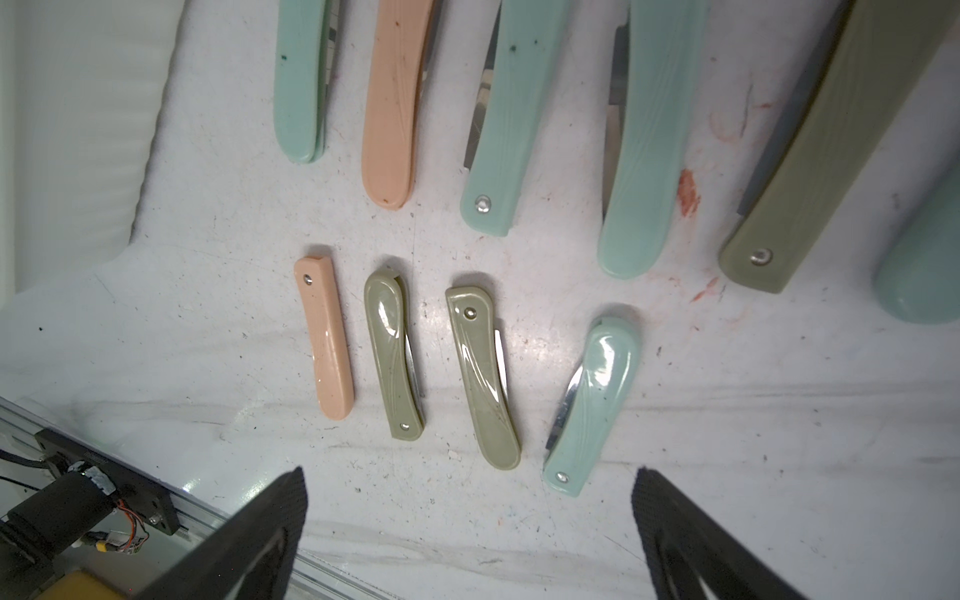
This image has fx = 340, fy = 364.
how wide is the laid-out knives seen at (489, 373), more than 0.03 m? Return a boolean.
false
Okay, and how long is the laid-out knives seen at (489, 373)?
about 0.098 m
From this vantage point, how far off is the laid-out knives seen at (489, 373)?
about 0.163 m
